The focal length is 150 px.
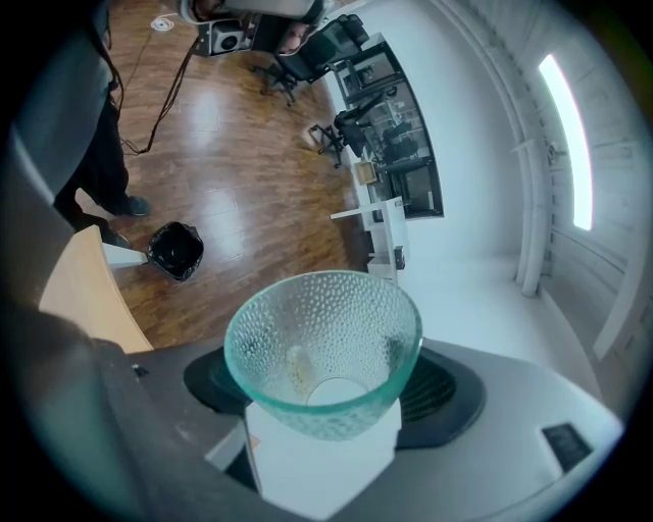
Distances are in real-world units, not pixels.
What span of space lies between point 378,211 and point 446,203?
50.49 inches

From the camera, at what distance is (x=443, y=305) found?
4.781 feet

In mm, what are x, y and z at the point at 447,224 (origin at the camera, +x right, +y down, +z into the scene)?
(1820, -496, 1965)

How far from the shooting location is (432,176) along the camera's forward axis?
6.643ft

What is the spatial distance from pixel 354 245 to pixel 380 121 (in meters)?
2.30

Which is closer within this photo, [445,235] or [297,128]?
[297,128]

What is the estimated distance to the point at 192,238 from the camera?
61.3cm

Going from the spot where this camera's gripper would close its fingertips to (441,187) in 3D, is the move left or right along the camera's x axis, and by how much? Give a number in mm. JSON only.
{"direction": "right", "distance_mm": 1695}

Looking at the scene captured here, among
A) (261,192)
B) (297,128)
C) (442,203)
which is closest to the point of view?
(261,192)

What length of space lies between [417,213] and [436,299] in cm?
150.3

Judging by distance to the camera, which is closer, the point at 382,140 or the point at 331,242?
the point at 331,242

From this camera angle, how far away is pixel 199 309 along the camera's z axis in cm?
79.0

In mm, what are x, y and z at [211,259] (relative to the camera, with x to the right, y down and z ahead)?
(-765, 13, 884)

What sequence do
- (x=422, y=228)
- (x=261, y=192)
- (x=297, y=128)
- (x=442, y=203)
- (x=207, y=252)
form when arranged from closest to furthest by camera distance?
(x=207, y=252)
(x=261, y=192)
(x=297, y=128)
(x=442, y=203)
(x=422, y=228)

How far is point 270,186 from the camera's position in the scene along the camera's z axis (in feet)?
4.14

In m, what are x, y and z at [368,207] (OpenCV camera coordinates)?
(0.458, -0.552, 1.622)

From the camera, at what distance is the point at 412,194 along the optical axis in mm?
2378

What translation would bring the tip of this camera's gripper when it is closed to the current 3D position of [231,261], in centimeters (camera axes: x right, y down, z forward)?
(-67.4, -2.4, 88.3)

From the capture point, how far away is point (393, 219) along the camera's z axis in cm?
166.3

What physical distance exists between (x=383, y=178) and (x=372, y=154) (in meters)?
0.50

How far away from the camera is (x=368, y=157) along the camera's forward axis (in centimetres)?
254.1

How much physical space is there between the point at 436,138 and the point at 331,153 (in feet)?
5.24

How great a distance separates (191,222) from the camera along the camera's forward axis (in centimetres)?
78.0

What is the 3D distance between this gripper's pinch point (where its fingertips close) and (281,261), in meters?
1.29

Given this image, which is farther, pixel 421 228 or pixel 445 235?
pixel 421 228

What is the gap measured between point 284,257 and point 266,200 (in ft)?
1.72

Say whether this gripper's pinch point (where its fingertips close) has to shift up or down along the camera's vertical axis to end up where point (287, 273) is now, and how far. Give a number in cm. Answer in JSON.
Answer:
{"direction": "down", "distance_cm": 9.6}
